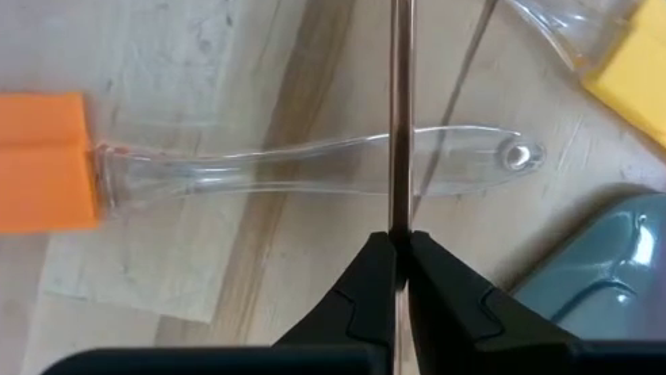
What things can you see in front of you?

A thin brown rod, an orange-headed tool with a clear handle, part of a yellow and clear item, a grey-green object and black gripper fingers, over a wooden surface.

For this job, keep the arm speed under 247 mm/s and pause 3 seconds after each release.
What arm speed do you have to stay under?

247 mm/s

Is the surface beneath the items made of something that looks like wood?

Yes, it looks like wood.

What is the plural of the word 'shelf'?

Shelves

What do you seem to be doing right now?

Holding or moving a thin rod

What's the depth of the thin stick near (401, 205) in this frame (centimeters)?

12 cm

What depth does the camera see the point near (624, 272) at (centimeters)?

13 cm

